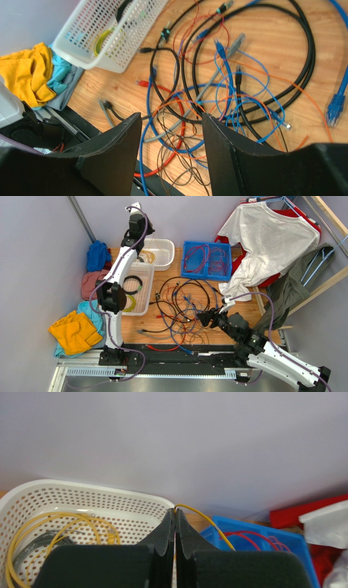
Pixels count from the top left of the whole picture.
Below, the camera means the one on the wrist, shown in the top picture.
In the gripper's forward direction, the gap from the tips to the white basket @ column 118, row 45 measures 26.5 cm.
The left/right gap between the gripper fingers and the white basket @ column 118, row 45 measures 12.2 cm left.
